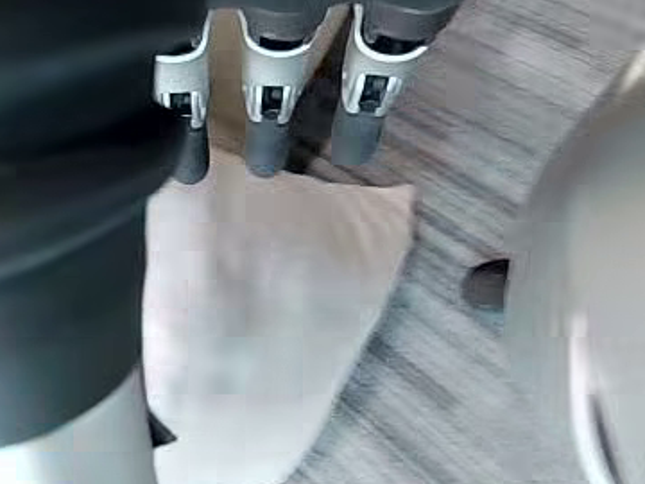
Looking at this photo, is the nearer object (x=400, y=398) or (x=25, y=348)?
(x=25, y=348)

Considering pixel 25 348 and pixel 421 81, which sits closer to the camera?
pixel 25 348

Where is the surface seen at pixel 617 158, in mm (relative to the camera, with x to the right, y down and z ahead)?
(60, -18, 123)

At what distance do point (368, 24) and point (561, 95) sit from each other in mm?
478

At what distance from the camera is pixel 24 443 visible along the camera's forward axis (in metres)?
0.06

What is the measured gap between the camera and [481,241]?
579mm

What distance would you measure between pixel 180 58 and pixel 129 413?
0.09 metres

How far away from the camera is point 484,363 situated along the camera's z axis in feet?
1.93

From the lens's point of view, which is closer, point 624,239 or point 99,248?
point 99,248

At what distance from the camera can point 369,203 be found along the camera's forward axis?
0.57 meters

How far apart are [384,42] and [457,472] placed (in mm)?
566

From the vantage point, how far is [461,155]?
0.58 metres

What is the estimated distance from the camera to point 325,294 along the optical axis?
47.2 centimetres

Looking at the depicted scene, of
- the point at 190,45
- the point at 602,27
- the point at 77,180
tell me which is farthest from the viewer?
the point at 602,27

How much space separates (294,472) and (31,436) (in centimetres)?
66.5

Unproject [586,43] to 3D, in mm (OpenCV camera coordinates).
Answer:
(240, -184, 538)

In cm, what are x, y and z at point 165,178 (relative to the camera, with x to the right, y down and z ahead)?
(-1.8, -0.7, 6.2)

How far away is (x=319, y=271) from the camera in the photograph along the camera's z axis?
1.513ft

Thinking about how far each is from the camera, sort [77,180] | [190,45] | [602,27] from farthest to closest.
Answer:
[602,27], [190,45], [77,180]

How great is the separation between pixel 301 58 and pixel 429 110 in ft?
1.52

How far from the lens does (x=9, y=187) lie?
0.150 ft

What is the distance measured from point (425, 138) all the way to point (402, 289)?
163 millimetres

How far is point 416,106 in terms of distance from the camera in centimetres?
59.4
